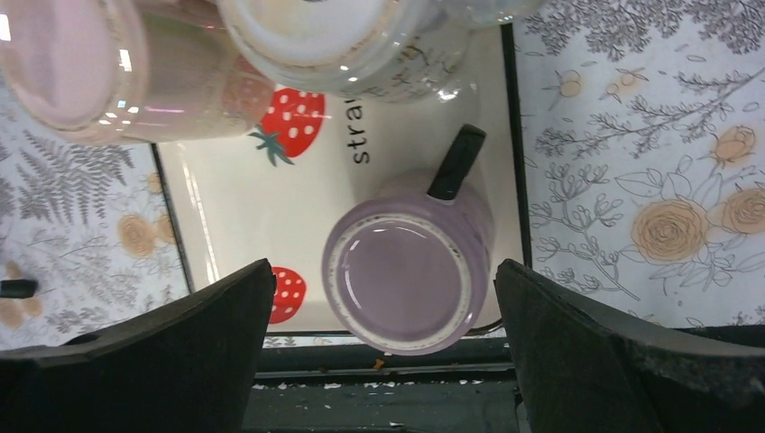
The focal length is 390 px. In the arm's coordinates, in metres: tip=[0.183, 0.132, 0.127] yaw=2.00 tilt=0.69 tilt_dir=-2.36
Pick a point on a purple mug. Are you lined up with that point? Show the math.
Purple mug: at (411, 271)
Spot straight below the gripper: (405, 243)
Error right in the image ≈ 0.004 m
Error up in the image ≈ -0.014 m
Image right, in the arm's axes = (cos(yaw), sin(yaw)) = (cos(2.00), sin(2.00)) = (-0.416, 0.909)
Image up, in the arm's axes = (-sin(yaw), cos(yaw)) = (-0.909, -0.416)
Move = error right × image right + error up × image up = 0.004 × (-0.416, 0.909) + (-0.014) × (-0.909, -0.416) = (0.011, 0.009) m
New position = tip + move = (0.183, 0.132) + (0.011, 0.009) = (0.194, 0.141) m
Distance to move = √(0.011² + 0.009²) = 0.014 m
Lined up (within 0.02 m)? 0.014 < 0.02, so yes
